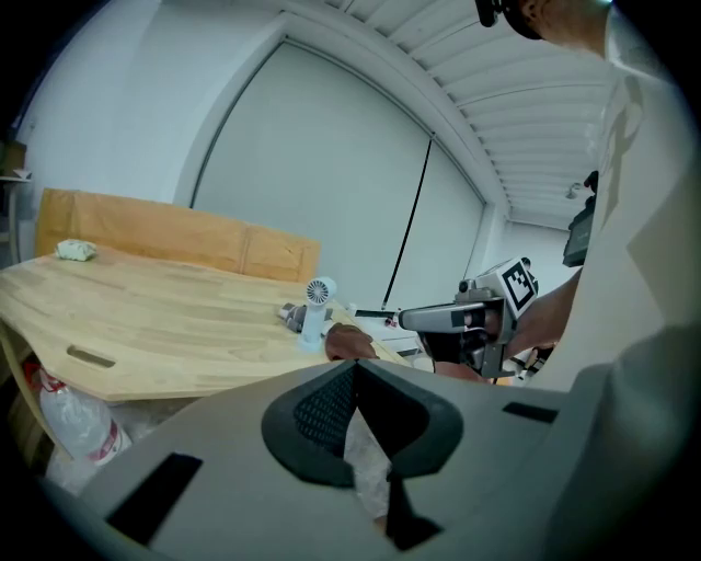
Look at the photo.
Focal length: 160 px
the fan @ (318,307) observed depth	35.9 cm
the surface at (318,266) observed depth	124.3 cm
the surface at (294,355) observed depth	33.6 cm
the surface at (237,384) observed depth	20.9 cm
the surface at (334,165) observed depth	109.0 cm
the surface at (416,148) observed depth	136.9 cm
